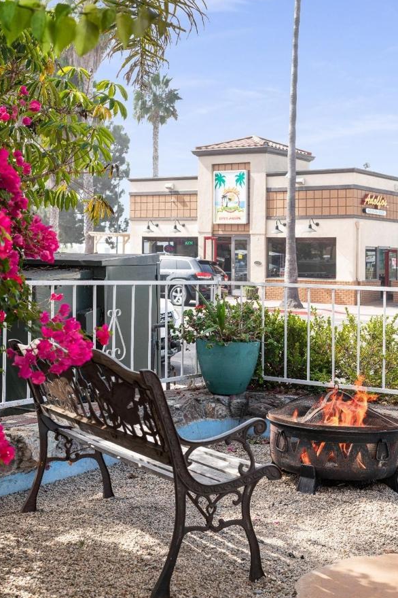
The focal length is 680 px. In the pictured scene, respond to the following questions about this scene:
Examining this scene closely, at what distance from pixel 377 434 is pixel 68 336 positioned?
2.81 metres

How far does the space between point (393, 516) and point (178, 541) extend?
1941mm

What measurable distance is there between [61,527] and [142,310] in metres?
2.66

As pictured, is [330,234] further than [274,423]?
Yes

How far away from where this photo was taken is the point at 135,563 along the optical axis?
11.4 feet

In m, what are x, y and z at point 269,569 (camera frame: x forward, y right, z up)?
(3.46, 0.36, -1.38)

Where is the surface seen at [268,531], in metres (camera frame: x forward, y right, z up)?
(4.04, 0.42, -1.39)

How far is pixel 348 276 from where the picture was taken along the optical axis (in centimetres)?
3020

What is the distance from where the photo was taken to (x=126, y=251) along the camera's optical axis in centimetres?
4695

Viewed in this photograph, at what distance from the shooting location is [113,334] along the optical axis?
5.57 metres

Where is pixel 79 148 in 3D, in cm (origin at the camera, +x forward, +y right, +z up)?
(543, -95, 121)

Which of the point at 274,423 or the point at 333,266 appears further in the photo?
the point at 333,266

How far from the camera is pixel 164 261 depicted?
80.8 ft

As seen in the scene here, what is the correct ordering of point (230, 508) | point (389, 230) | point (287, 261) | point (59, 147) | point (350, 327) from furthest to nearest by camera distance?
1. point (389, 230)
2. point (287, 261)
3. point (350, 327)
4. point (59, 147)
5. point (230, 508)

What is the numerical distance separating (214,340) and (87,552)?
2782mm

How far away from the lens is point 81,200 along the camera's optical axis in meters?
6.48

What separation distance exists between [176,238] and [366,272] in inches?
397

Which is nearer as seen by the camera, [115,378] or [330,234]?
[115,378]

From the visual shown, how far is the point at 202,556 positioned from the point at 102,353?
4.05 feet

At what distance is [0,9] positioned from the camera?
5.77 feet

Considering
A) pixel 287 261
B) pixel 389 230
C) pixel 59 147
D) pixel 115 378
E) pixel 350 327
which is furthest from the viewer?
pixel 389 230

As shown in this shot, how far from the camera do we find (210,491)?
318 centimetres

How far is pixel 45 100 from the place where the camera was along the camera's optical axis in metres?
5.32
